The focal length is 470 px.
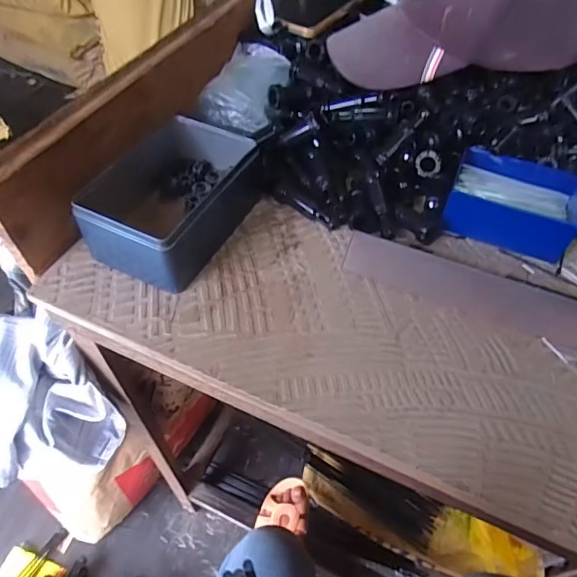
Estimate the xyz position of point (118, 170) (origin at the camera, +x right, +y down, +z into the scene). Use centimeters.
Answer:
(-15.4, -10.7, 42.9)

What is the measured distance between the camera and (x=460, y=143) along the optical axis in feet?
1.55

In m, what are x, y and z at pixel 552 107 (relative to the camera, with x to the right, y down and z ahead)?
(0.261, -0.179, 0.468)

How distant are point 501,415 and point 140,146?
1.243 feet

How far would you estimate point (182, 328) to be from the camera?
37.4cm

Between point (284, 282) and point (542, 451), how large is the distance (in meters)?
0.23

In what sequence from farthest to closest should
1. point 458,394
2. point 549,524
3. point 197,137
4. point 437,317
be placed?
point 197,137, point 437,317, point 458,394, point 549,524

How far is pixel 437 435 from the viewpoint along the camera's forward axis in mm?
329

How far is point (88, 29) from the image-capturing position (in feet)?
6.14

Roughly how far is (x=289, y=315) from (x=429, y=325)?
0.373ft

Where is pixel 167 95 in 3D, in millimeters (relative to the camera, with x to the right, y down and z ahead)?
(-123, -196, 481)

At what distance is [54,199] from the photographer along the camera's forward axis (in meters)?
0.39

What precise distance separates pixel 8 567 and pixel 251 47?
41.05 inches

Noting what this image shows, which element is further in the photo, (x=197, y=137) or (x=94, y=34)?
(x=94, y=34)

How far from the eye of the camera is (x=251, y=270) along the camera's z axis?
41.3 cm

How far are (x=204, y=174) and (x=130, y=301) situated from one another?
6.20 inches

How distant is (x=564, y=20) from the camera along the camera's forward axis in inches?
15.84

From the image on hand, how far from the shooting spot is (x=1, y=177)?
13.38 inches

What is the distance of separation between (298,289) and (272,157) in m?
0.16

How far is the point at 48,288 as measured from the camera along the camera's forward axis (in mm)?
393

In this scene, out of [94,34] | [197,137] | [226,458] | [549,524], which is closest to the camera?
[549,524]

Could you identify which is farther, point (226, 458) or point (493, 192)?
point (226, 458)

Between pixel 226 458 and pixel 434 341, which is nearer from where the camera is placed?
pixel 434 341
